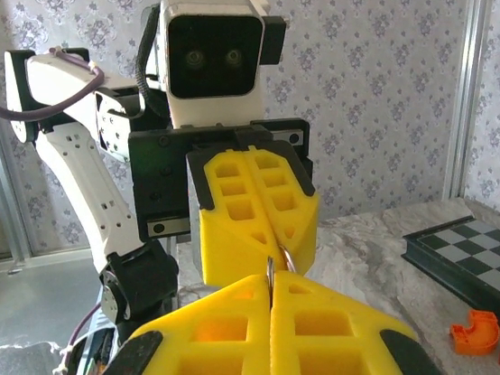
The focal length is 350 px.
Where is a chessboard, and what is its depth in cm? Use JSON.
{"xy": [496, 271], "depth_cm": 53.8}
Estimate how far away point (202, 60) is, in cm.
15.7
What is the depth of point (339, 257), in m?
0.661
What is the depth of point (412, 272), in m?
0.611
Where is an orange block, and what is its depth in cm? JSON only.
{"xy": [476, 339], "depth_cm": 45.3}
